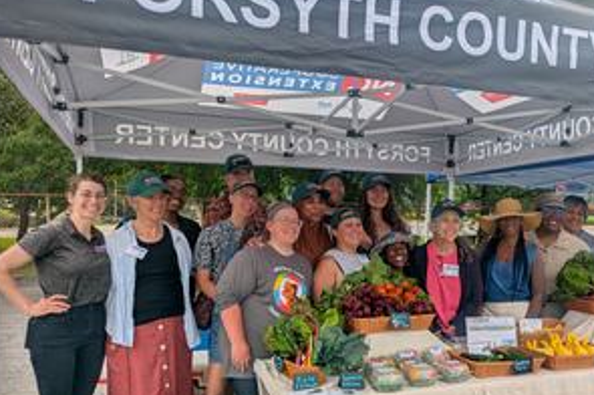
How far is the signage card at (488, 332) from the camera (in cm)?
288.0
